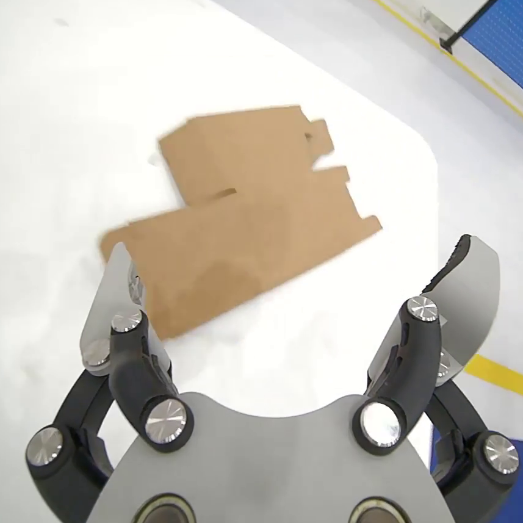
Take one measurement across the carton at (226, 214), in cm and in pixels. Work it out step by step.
Physical size ≈ 15.4 cm
Edges: (178, 127), (269, 289)
Size in the image = √((269 - 178)² + (289 - 127)²) = 186 px
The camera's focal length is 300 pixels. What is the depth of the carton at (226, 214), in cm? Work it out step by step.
Distance from the camera = focal length × physical size / size in the image = 300 × 15.4 / 186 = 24.8 cm
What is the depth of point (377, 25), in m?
2.003
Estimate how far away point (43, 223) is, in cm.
18.8
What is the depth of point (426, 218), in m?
0.332
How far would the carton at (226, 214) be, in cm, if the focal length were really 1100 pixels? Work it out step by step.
Distance from the camera = focal length × physical size / size in the image = 1100 × 15.4 / 186 = 91.1 cm
